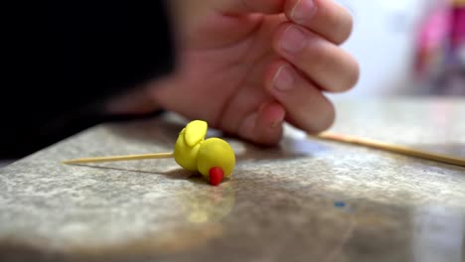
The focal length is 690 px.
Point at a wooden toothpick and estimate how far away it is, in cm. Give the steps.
Pixel: (119, 158)
Endpoints: (63, 162), (173, 155)
Size in pixels = sqrt((173 - 63)^2 + (162 - 155)^2) = 110 px
True size: about 4.0 cm
Depth = focal length * true size / size in pixels = 690 * 4.0 / 110 = 25.1 cm
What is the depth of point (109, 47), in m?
0.185
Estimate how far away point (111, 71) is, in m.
0.186
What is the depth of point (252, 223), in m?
0.191
